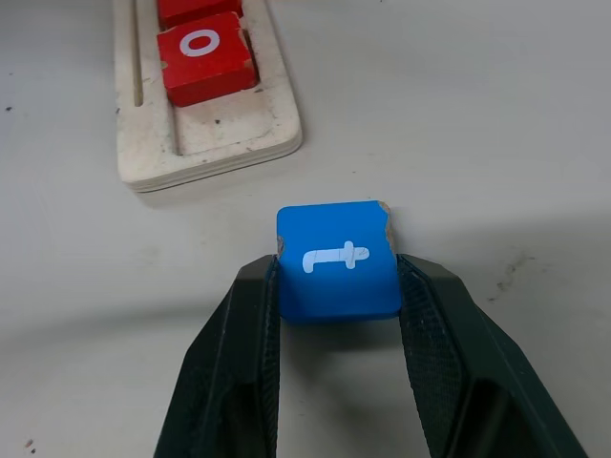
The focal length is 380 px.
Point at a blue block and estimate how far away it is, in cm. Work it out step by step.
Pixel: (338, 261)
Edge pixels: (334, 204), (341, 319)
Apparent size = √((341 − 334)² + (319 − 204)²) = 115 px
Real size ≈ 3.0 cm
Distance = focal length × real size ÷ apparent size = 380 × 3.0 ÷ 115 = 9.9 cm
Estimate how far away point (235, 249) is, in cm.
11.0
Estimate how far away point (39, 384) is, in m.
0.099
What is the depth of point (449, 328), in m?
0.065
